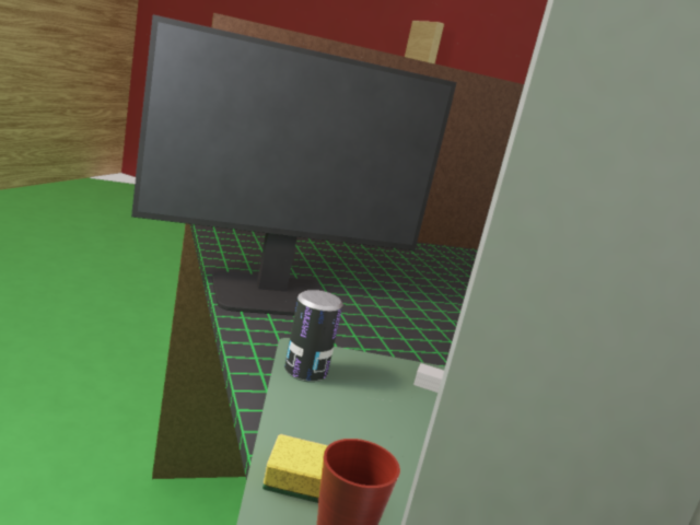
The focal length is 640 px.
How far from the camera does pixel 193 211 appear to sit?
3.700 feet

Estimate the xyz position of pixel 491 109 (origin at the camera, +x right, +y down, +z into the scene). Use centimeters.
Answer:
(39.0, -42.0, 175.7)

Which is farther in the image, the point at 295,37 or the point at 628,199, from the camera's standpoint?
the point at 295,37

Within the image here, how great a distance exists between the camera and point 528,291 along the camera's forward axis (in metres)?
0.435

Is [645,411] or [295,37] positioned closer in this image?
[645,411]

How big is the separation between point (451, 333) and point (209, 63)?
0.655 m

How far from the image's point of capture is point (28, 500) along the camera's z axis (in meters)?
1.693

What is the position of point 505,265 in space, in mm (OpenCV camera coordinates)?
(106, 2, 436)

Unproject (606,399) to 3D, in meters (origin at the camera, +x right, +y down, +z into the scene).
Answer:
(0.176, 0.094, 0.436)

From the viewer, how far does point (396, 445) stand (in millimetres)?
830

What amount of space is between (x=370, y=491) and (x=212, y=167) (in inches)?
27.39

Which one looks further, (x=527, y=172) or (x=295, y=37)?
(x=295, y=37)

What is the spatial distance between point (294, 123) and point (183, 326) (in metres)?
0.809

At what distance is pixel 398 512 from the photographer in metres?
0.707

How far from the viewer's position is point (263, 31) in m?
1.516

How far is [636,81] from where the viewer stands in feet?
1.264

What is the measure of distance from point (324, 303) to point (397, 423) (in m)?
0.195

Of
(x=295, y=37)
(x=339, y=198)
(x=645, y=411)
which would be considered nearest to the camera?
(x=645, y=411)

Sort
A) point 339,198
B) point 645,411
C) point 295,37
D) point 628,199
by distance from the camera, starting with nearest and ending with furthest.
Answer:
1. point 628,199
2. point 645,411
3. point 339,198
4. point 295,37

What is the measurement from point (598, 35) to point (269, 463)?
523 millimetres

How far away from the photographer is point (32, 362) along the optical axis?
2.310 meters

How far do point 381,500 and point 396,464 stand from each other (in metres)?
0.040

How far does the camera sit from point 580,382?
43.9cm
